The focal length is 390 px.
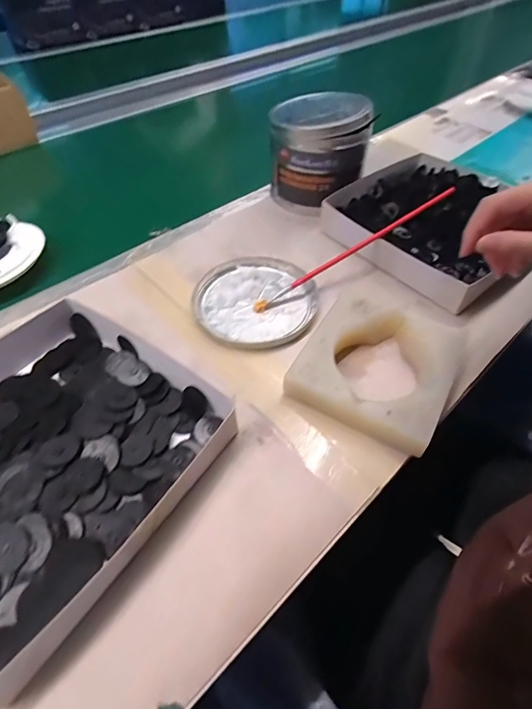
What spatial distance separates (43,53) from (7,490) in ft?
4.43

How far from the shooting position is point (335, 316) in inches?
14.10

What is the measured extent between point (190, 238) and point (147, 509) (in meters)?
0.31

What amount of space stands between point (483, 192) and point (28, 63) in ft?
4.34

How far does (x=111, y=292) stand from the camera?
16.27 inches

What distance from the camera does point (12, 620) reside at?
23.9 centimetres

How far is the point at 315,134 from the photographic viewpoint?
43.6 centimetres

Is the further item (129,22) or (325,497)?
(129,22)

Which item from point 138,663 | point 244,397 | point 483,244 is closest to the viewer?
point 138,663

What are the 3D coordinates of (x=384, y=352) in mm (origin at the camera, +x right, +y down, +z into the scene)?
(114, -2, 374)

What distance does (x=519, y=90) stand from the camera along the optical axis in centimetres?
72.2

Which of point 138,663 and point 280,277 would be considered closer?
point 138,663

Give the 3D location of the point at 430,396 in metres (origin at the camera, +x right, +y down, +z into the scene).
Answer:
(0.132, 0.033, 0.310)

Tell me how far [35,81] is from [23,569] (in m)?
1.41

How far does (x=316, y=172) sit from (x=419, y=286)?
193 millimetres

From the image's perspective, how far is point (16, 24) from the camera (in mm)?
1071

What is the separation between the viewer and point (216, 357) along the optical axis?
1.202ft

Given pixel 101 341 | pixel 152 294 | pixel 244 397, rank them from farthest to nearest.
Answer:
1. pixel 152 294
2. pixel 101 341
3. pixel 244 397

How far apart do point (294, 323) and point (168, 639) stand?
266 millimetres

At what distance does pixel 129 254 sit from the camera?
18.61 inches

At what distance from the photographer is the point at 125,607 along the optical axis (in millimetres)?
250

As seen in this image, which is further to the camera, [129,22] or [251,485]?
[129,22]

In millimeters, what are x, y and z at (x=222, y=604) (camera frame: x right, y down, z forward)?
(-27, 153, 248)
